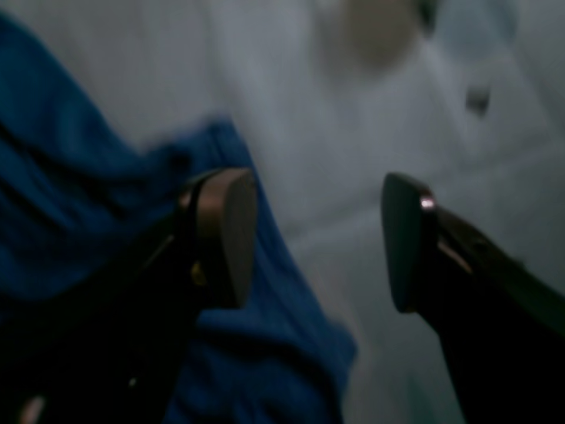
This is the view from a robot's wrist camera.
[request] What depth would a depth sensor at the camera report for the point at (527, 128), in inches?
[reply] 8.3 inches
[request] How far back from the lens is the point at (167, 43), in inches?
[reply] 11.1 inches
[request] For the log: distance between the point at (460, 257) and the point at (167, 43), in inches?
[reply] 11.5 inches
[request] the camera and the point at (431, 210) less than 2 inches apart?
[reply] No
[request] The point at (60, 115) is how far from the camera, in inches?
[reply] 10.7 inches
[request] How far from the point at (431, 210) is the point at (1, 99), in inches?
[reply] 13.7 inches
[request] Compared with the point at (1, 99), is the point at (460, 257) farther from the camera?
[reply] No
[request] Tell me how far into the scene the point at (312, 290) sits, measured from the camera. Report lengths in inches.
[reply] 8.1 inches
